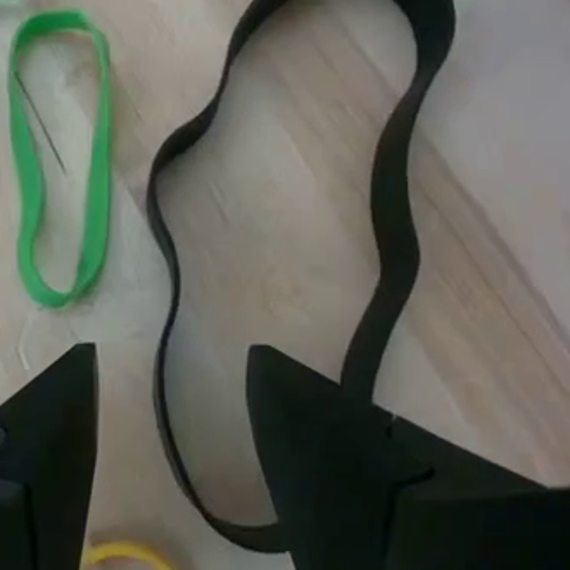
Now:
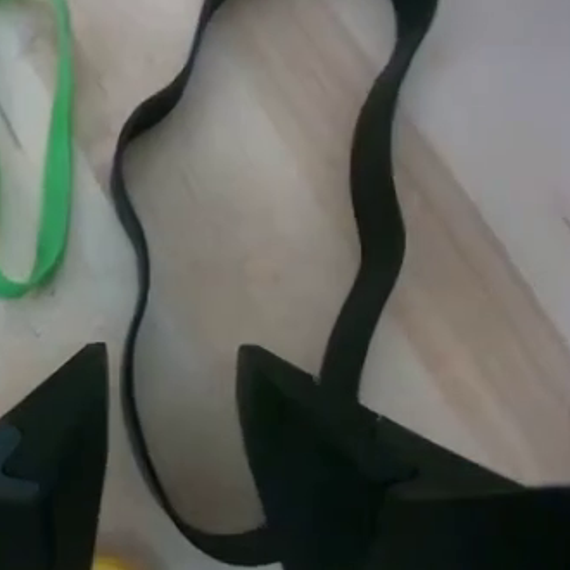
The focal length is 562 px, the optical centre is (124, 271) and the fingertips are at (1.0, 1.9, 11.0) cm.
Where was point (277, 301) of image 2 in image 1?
[298, 313]
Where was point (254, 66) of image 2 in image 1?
[280, 94]
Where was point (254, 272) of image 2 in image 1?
[278, 285]
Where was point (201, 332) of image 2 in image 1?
[228, 340]
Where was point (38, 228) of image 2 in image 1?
[80, 244]
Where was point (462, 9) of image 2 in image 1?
[480, 37]
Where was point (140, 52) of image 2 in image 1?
[174, 83]
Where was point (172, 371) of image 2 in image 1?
[201, 376]
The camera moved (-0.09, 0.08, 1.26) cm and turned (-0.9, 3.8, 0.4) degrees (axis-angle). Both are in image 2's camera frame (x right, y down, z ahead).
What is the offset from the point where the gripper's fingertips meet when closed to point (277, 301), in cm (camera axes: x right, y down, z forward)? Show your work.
Same point in image 1: (298, 313)
Lens distortion: small
Without the rotation = (298, 313) rotated by (0.9, -3.8, -0.4) degrees = (258, 302)
Parallax in x = 258 - 277 = -19 px
Pixels from centre = 258 - 124 = 134 px
Depth = (focal length * move right - pixels from centre * move ahead) / parallax = (562 * (-0.09) - 134 * 1.26) / (-19) = (-50.58 - 168.84) / (-19) = -219.42 / (-19) = 11.5 cm
Right of the camera = (x - centre x) * depth / focal length = (277 - 124) * 11.5 / 562 = 3.1 cm
Down from the camera = (y - centre y) * depth / focal length = (301 - 271) * 11.5 / 562 = 0.6 cm
From the fingertips = (right, down, depth) - fingertips = (3.1, 0.6, 11.5) - (1.0, 1.9, 11.0) = (2.1, -1.3, 0.5) cm
If I closed now, would that point be between the fingertips? maybe
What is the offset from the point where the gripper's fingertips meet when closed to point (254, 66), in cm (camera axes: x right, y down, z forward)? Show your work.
Same point in image 1: (280, 94)
Lens distortion: small
Without the rotation = (280, 94) rotated by (0.9, -3.8, -0.4) degrees = (240, 86)
Parallax in y = 86 - 66 = 20 px
Pixels from centre = 86 - 271 = -185 px
Depth = (focal length * move down - pixels from centre * move ahead) / parallax = (562 * 0.08 - (-185) * 1.26) / 20 = (44.96 - (-233.1)) / 20 = 278.06 / 20 = 13.9 cm
Right of the camera = (x - centre x) * depth / focal length = (254 - 124) * 13.9 / 562 = 3.2 cm
Down from the camera = (y - centre y) * depth / focal length = (66 - 271) * 13.9 / 562 = -5.1 cm
From the fingertips = (right, down, depth) - fingertips = (3.2, -5.1, 13.9) - (1.0, 1.9, 11.0) = (2.2, -7.0, 2.9) cm
If I closed now, would that point be between the fingertips? no
